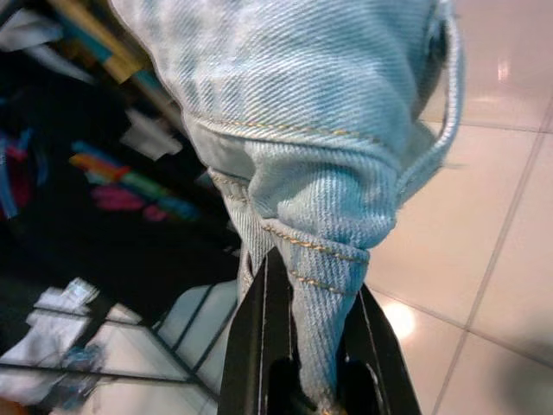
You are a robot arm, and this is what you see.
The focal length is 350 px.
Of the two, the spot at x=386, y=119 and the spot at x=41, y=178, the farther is the spot at x=41, y=178.
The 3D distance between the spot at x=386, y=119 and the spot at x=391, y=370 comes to 4.8 cm.
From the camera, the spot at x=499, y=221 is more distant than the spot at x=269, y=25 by 81.7 cm.
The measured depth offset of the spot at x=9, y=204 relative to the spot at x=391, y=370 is 43.8 cm.
